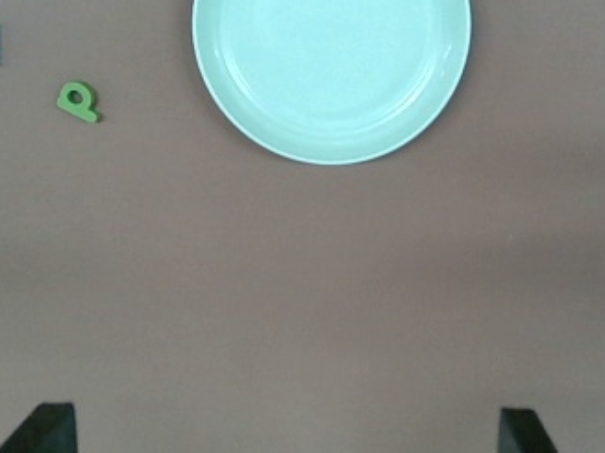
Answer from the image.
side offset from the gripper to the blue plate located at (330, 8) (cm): 0.6 to the right
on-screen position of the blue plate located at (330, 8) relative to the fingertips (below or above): above
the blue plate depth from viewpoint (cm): 52.7
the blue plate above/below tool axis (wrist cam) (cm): 13.1 up
